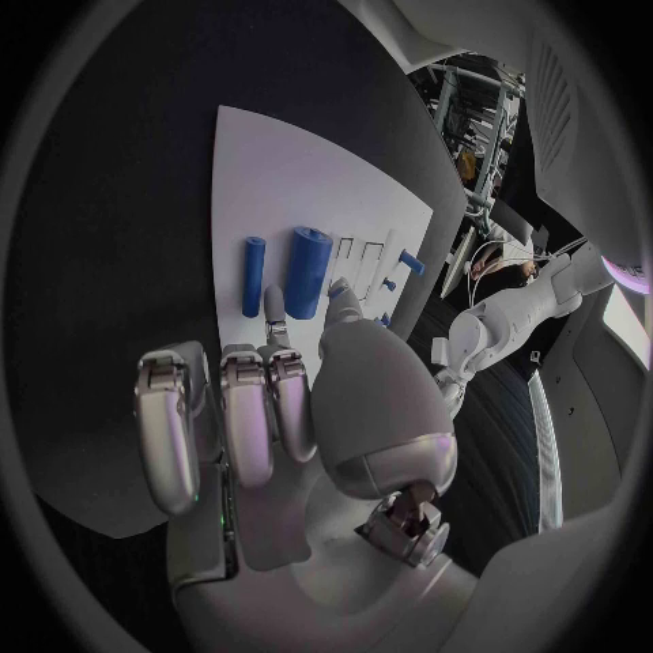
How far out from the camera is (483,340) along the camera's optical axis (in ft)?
0.91

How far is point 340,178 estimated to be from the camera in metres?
0.15

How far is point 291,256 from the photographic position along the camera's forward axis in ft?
0.47

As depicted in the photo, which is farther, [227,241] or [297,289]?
[297,289]

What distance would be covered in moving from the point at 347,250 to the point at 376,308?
0.17m

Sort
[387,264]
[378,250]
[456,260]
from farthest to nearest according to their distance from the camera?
[456,260] > [387,264] > [378,250]

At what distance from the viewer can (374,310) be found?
1.098 feet

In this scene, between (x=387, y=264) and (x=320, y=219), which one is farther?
(x=387, y=264)

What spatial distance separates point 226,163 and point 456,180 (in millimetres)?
525

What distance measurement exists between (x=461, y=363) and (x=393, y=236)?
0.25 metres

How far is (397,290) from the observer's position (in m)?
0.37

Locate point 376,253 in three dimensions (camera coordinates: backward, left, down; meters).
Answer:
(-0.213, -0.068, -0.071)

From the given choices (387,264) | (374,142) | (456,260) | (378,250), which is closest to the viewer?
(374,142)

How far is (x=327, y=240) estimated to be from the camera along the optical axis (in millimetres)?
139

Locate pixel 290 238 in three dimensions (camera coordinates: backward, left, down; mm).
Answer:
(-146, 26, -59)

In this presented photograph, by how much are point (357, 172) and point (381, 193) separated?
0.05m

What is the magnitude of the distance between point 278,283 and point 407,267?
11.76 inches

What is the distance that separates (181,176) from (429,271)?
607 millimetres

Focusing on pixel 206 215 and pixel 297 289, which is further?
pixel 297 289

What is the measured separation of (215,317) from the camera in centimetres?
13.6

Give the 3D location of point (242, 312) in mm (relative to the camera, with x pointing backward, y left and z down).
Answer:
(-146, 67, -9)

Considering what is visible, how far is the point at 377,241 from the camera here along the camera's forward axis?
230mm

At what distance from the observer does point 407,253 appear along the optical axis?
28.1 centimetres
